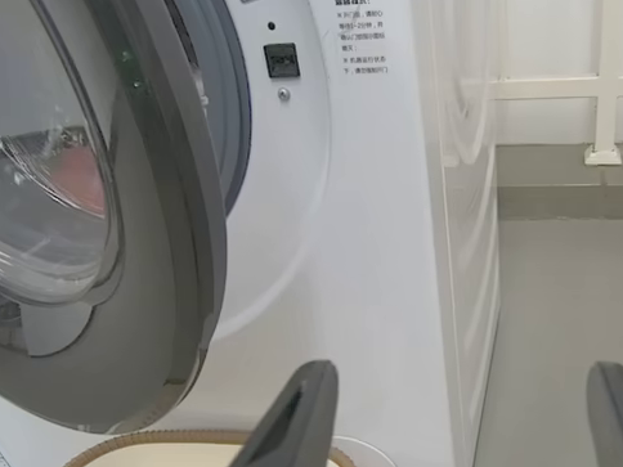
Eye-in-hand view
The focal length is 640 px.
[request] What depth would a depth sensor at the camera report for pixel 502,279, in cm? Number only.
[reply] 109.1
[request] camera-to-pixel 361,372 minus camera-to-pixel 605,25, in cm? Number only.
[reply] -67.5
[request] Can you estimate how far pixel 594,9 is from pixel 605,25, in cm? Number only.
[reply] 6.1
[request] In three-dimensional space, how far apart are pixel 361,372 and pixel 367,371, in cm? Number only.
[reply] 0.6
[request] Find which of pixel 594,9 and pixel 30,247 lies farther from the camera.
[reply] pixel 594,9
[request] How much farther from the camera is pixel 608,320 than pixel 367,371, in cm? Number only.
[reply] 36.6
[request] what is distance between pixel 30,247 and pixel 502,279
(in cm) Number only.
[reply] 75.0
